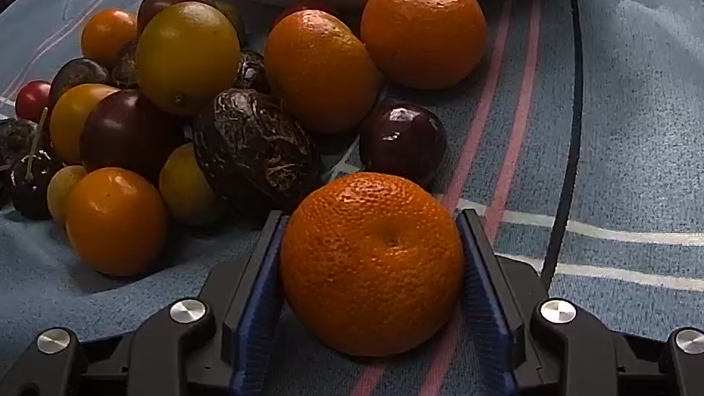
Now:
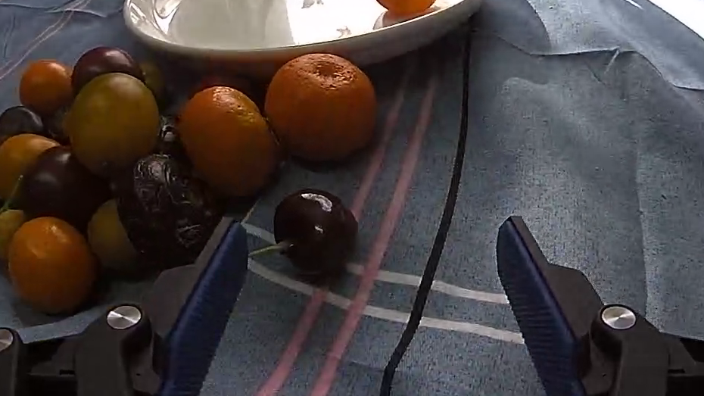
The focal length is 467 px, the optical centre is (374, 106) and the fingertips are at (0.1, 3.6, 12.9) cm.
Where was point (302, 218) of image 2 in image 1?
[415, 150]
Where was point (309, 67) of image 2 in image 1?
out of view
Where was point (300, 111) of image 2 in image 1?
[402, 33]
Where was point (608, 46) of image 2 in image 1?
out of view
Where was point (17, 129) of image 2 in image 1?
[79, 80]
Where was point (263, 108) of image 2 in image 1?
[358, 33]
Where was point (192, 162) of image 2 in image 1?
[281, 95]
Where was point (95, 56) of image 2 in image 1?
out of view
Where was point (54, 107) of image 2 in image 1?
[119, 55]
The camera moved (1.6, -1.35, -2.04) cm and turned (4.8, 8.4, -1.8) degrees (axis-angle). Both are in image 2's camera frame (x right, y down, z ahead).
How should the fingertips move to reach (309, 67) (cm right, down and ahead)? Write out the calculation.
Match in image 1: out of view, so can't triangulate
Depth: about 18.7 cm
Right of the camera = (x - centre x) * depth / focal length = (309 - 374) * 18.7 / 467 = -2.6 cm
Down from the camera = (y - centre y) * depth / focal length = (67 - 106) * 18.7 / 467 = -1.6 cm
From the fingertips = (right, down, depth) - fingertips = (-2.6, -1.6, 18.7) - (0.1, 3.6, 12.9) = (-2.7, -5.2, 5.8) cm
Between the fingers? no
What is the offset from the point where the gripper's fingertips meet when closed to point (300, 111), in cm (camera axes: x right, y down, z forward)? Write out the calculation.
Match in image 1: (402, 33)
Lens distortion: small
Without the rotation = (402, 33) rotated by (-4.8, -8.4, 1.8) degrees = (335, 72)
Parallax in y = 72 - 111 = -39 px
Pixels from centre = 72 - 106 = -34 px
Depth = (focal length * move down - pixels from centre * move ahead) / parallax = (467 * (-1.35) - (-34) * (-2.04)) / (-39) = (-630.45 - 69.36) / (-39) = -699.81 / (-39) = 17.9 cm
Right of the camera = (x - centre x) * depth / focal length = (300 - 374) * 17.9 / 467 = -2.8 cm
Down from the camera = (y - centre y) * depth / focal length = (111 - 106) * 17.9 / 467 = 0.2 cm
From the fingertips = (right, down, depth) - fingertips = (-2.8, 0.2, 17.9) - (0.1, 3.6, 12.9) = (-2.9, -3.4, 5.0) cm
Between the fingers? no
